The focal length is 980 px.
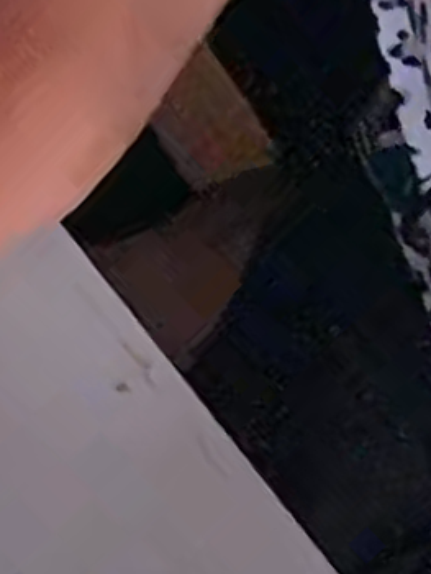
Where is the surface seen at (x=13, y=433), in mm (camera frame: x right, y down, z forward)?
(-70, 51, 336)

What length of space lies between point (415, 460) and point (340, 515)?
0.041m

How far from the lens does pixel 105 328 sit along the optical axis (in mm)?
346

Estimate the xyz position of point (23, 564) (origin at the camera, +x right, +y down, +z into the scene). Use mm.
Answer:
(-67, 96, 329)

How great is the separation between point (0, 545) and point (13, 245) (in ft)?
0.338

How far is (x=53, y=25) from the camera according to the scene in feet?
1.079

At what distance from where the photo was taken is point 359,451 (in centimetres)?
43.6

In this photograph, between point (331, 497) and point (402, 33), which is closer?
point (402, 33)

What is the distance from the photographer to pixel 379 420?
0.440m

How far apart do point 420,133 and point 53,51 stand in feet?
0.416

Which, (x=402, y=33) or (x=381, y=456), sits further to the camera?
(x=381, y=456)

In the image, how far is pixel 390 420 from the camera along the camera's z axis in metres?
0.440

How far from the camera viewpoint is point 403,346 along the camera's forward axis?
0.446 m

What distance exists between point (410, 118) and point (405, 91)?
14 mm

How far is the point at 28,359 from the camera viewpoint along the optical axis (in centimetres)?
33.9

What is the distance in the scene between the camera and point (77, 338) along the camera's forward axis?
344 millimetres

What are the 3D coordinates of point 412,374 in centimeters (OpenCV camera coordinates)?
(8.7, 4.0, 44.4)

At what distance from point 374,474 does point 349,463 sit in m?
0.012

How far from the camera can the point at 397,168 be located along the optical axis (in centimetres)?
44.4

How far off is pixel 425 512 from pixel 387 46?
200 mm
